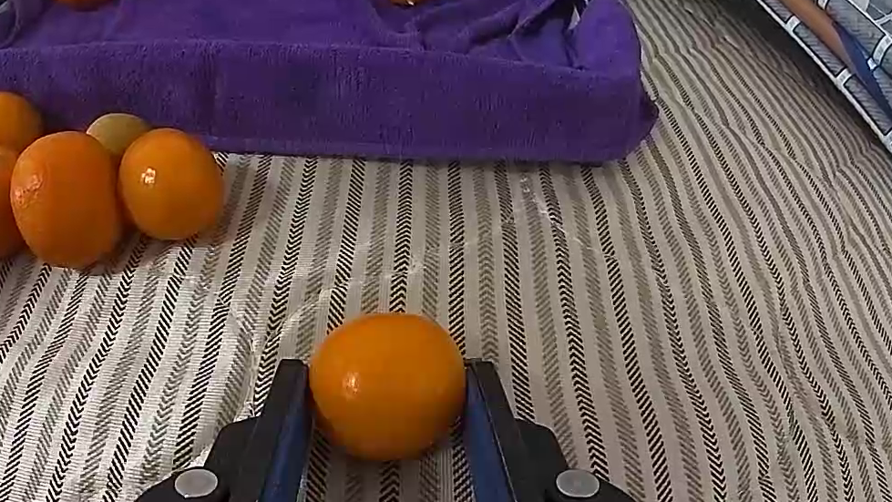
Width-wise, the small orange fruit at (387, 377) comes in at 30 millimetres.
The small orange fruit at (387, 377) sits 104 millimetres from the camera.
The distance from the camera to the towel at (246, 52) is 168 millimetres.
